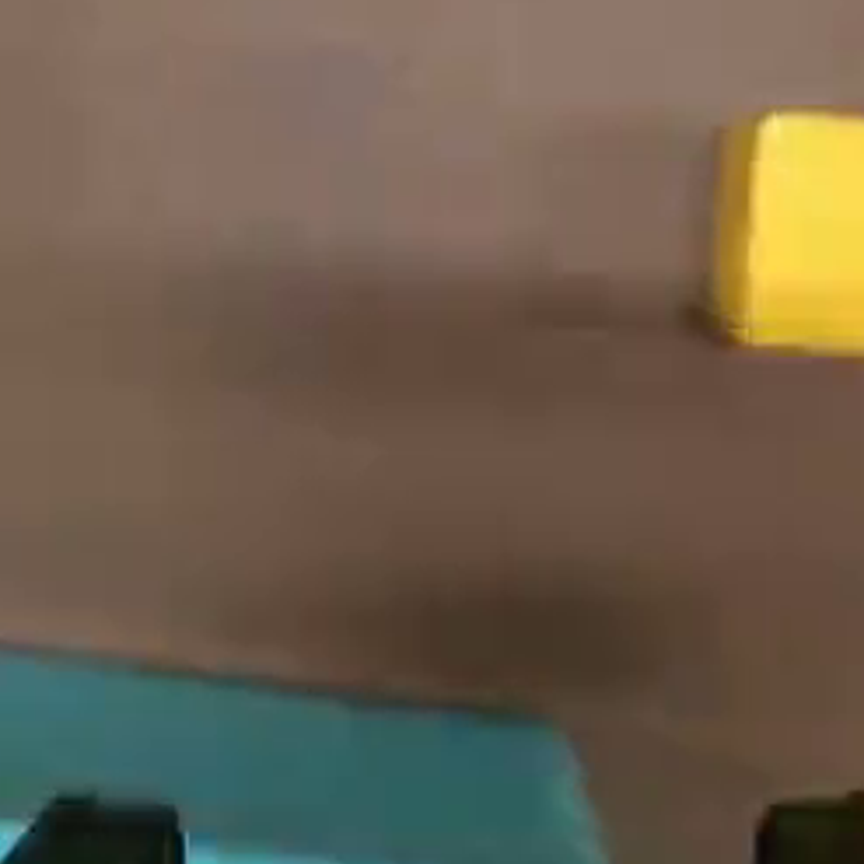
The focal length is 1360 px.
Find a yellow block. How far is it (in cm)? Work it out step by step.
Pixel: (844, 211)
Edges: (839, 349), (859, 116)
Span in the image = √((859 − 839)² + (349 − 116)²) = 234 px
Actual span ≈ 4.9 cm
Distance = focal length × actual span / span in the image = 1360 × 4.9 / 234 = 28.5 cm
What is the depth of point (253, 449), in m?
0.337
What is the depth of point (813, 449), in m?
0.342
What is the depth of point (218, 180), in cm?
32.5
